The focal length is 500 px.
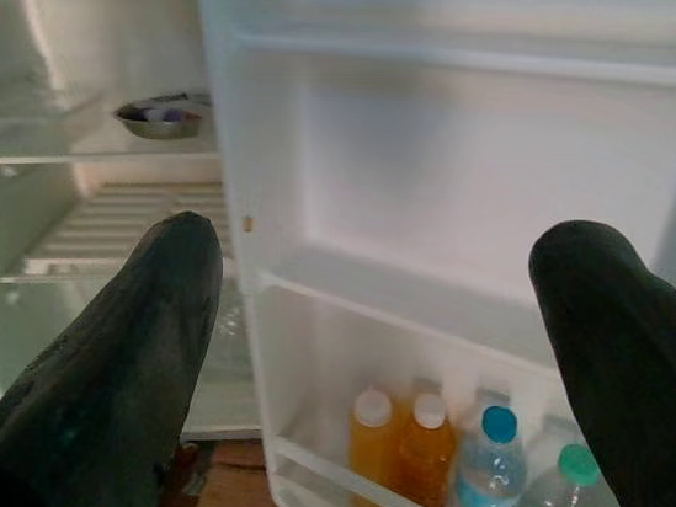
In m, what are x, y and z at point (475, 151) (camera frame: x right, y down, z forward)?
(0.094, -0.070, 0.336)

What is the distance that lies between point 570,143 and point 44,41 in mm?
790

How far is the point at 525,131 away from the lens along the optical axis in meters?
0.311

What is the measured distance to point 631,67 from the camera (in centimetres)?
23.0

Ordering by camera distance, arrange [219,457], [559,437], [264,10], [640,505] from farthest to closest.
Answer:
[219,457] → [559,437] → [264,10] → [640,505]

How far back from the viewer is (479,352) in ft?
1.174

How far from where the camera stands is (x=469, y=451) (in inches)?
18.83

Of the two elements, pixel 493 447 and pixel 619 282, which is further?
pixel 493 447

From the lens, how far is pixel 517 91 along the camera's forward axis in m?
0.298

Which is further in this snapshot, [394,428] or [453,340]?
[394,428]

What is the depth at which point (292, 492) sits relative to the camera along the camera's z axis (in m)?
0.569

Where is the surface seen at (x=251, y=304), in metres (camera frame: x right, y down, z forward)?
(-0.075, 0.044, 0.436)

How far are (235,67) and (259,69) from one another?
0.064 ft

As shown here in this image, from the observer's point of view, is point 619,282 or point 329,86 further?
point 329,86

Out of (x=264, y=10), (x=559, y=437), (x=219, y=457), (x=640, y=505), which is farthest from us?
(x=219, y=457)

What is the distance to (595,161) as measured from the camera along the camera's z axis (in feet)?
0.986

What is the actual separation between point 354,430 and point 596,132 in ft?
1.211

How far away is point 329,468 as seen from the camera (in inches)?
20.75

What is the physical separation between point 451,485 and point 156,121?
21.41 inches

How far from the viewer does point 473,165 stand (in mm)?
342

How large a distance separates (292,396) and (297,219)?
0.210 metres

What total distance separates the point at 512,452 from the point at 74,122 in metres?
0.678

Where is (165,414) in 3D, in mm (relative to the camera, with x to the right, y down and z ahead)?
(-25, 23, 73)
